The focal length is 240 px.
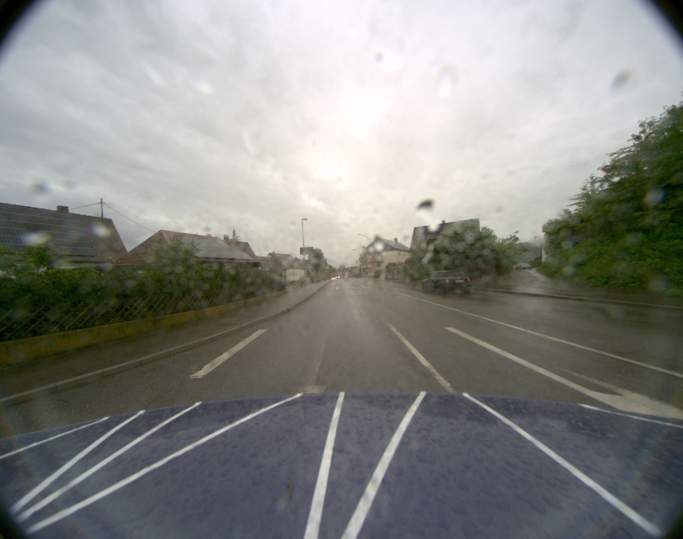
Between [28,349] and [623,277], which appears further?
[623,277]

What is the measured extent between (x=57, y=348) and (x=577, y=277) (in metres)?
22.1

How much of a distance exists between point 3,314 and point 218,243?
1668 centimetres

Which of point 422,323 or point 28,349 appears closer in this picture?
point 28,349

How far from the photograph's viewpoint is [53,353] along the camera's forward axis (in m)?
4.88

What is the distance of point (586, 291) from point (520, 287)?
10.4 feet

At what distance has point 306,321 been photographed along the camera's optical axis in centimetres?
810

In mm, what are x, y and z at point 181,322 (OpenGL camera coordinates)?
(-4881, -1513, -7239)

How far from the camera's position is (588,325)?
6627 mm

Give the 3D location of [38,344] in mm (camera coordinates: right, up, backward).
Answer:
(-6058, -1435, -4766)

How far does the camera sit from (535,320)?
7195 mm

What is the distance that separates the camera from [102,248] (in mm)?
22967

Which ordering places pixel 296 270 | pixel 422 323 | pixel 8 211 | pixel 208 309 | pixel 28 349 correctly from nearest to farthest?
pixel 28 349 → pixel 422 323 → pixel 208 309 → pixel 8 211 → pixel 296 270

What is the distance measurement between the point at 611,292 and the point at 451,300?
729 cm

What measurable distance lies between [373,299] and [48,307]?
1157 cm

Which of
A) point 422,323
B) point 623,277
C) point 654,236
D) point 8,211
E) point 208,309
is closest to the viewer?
point 422,323

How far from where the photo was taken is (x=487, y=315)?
27.3 ft

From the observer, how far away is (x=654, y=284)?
32.1ft

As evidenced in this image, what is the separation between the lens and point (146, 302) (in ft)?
21.9

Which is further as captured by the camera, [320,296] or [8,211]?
[8,211]

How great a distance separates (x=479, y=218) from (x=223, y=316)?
39999mm

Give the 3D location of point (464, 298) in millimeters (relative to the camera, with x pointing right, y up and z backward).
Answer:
(6217, -1359, -12288)

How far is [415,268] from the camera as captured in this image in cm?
2885
